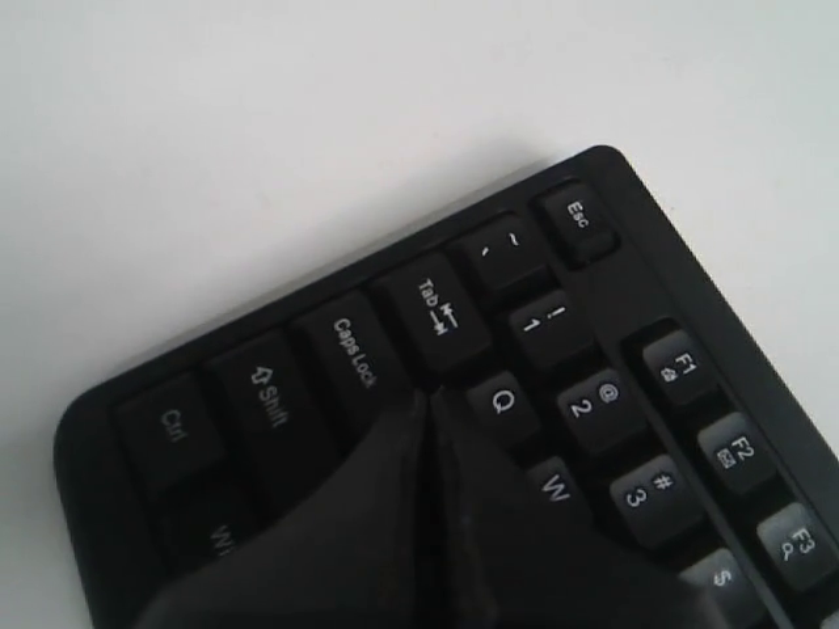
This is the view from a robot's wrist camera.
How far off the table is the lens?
It's 14.8 cm up.

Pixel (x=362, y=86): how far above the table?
It's 0.0 cm up.

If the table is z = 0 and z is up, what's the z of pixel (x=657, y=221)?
It's 1.8 cm up.

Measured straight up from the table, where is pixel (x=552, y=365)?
Its height is 2.0 cm.

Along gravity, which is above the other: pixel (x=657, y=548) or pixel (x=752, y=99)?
It's pixel (x=657, y=548).

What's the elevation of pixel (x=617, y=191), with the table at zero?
Its height is 1.7 cm.

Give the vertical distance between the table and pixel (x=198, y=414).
It's 1.8 cm up.

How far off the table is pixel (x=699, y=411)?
It's 2.1 cm up.

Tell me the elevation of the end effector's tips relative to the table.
I'd estimate 2.4 cm.

